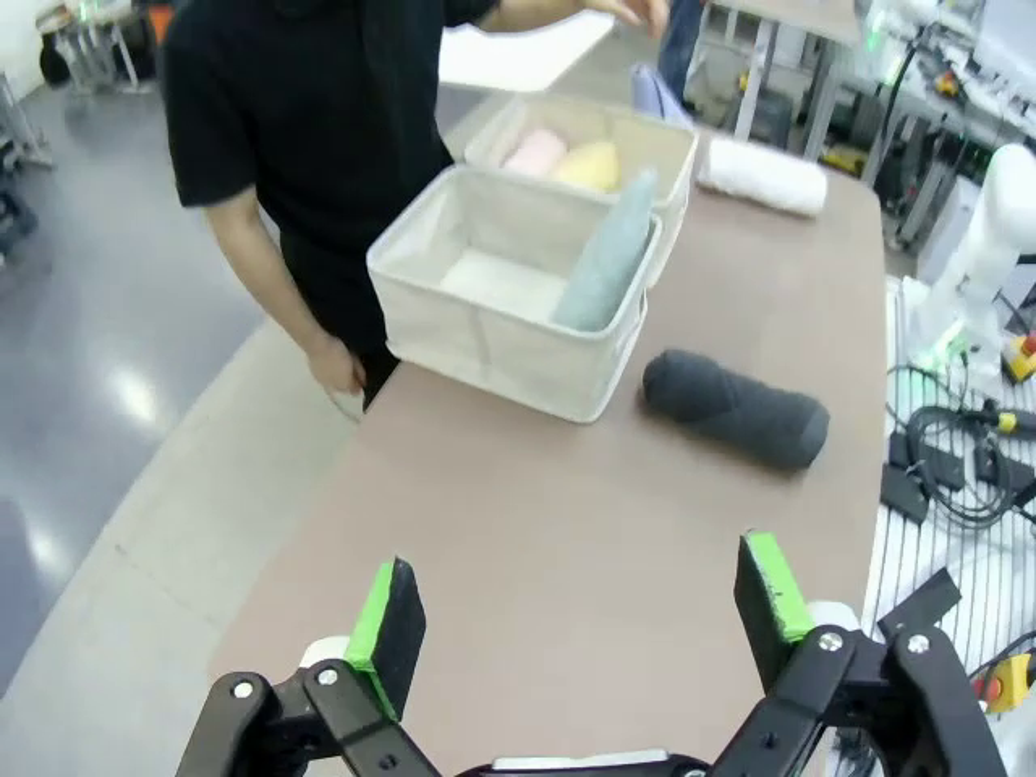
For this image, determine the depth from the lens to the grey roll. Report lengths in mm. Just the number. 584
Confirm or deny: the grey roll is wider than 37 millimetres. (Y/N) Y
